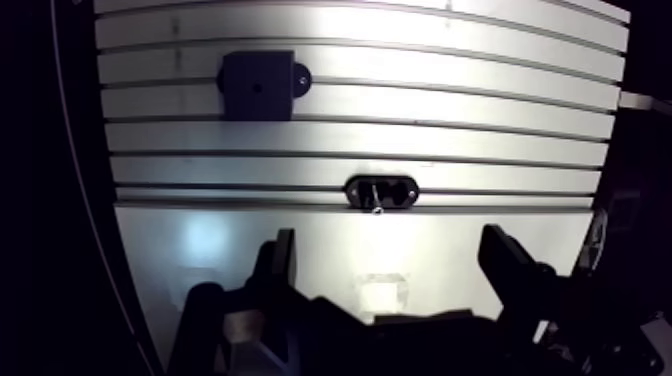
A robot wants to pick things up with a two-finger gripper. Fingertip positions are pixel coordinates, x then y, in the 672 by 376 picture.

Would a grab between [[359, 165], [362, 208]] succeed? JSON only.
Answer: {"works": false, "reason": "slips"}

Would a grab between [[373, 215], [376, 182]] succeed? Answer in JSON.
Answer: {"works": true}

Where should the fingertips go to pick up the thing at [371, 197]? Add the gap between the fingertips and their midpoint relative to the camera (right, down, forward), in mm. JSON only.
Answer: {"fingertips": [[382, 184], [387, 210]], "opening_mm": 40, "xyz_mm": [87, 8, 522]}

